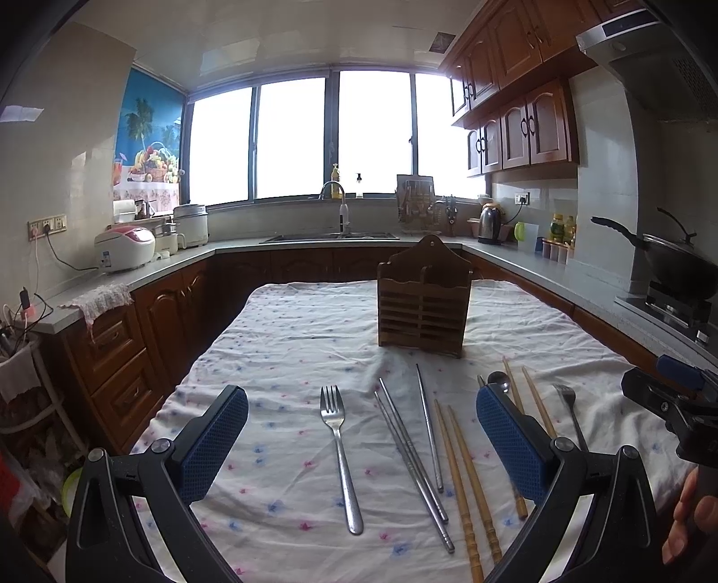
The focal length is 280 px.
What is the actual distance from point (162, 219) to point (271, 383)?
163.1 cm

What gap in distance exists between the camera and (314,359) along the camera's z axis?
0.424 meters

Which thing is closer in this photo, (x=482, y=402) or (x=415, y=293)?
(x=482, y=402)

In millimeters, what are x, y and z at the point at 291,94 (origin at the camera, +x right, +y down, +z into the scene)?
(-600, -1769, 1743)

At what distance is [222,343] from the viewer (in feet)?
1.516

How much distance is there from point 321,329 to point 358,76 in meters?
2.284

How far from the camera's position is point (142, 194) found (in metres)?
1.386

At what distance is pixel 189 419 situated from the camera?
0.878 ft

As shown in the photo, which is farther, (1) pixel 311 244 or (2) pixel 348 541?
(1) pixel 311 244

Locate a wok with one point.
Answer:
[673,260]

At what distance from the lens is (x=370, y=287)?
2.505 feet

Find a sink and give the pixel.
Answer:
(332, 236)

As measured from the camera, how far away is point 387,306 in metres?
0.444

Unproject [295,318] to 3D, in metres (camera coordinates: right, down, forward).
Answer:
(-0.144, 0.025, 0.576)

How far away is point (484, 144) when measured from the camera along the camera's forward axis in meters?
1.499

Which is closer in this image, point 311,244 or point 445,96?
point 311,244

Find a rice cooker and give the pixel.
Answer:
(126, 247)

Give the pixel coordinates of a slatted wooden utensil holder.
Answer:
(424,301)

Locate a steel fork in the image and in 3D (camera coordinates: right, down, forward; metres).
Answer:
(341, 458), at (-0.022, 0.148, 0.241)

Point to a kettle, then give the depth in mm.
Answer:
(489, 222), 1467 mm

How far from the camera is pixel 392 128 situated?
1882 millimetres

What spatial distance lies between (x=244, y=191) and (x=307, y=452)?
7.475 feet

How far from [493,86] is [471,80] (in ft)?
1.080
